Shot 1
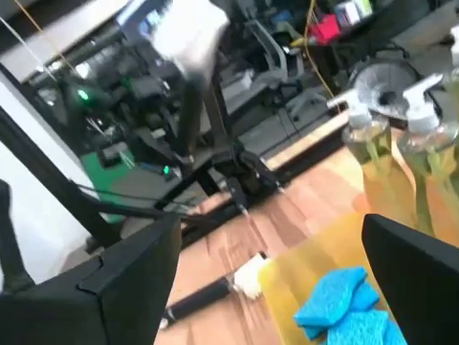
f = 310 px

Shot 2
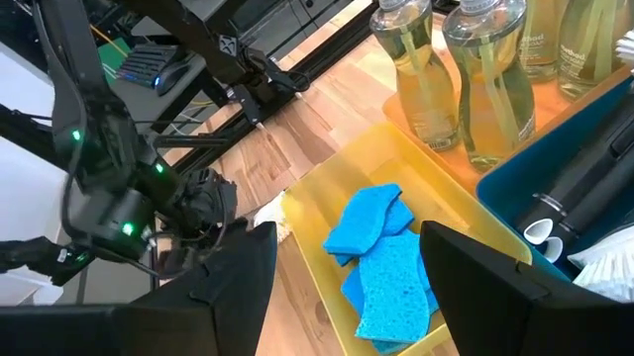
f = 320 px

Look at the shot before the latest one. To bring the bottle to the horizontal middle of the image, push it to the left.
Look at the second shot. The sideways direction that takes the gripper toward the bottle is right.
